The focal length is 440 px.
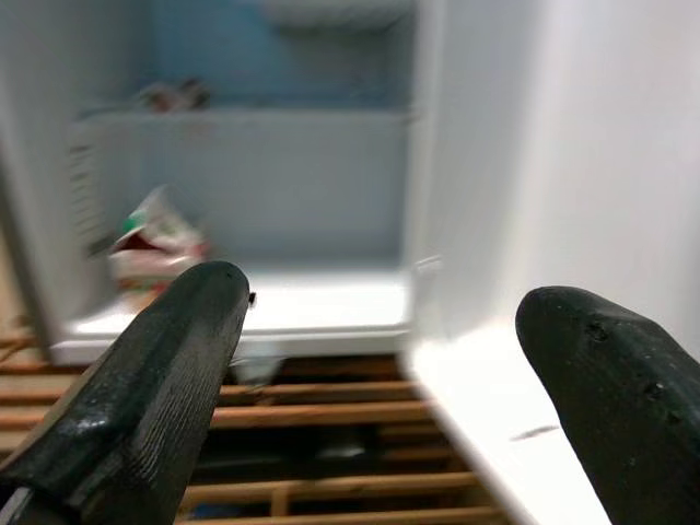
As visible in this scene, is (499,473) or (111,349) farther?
(499,473)

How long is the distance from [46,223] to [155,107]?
15.4cm

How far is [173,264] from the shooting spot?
415mm

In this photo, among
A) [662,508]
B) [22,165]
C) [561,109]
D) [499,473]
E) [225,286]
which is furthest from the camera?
[22,165]

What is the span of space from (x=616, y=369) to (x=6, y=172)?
438 millimetres

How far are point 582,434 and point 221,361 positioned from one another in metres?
0.068

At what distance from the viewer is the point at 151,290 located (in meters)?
0.426

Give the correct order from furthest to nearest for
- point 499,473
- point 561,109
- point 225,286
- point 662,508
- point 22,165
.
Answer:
point 22,165, point 561,109, point 499,473, point 225,286, point 662,508

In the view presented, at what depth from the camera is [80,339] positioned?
414 millimetres

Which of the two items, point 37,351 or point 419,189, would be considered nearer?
point 419,189

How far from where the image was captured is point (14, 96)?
1.157 ft

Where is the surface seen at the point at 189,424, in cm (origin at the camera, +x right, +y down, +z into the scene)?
(-2.5, 2.7, 7.0)

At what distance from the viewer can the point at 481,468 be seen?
220 millimetres

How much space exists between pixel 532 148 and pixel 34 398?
0.451 metres

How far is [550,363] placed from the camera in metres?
0.089

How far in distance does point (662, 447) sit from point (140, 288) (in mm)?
439

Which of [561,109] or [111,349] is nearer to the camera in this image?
[111,349]

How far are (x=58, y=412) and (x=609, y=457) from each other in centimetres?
8.2

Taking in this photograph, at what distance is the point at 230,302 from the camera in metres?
0.088

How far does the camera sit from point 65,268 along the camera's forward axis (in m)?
0.415

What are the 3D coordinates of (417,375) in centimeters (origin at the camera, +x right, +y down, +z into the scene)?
(4.6, 8.0, 29.2)

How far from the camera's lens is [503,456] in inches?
8.44

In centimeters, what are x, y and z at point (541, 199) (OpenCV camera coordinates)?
(12.4, -3.6, 28.1)
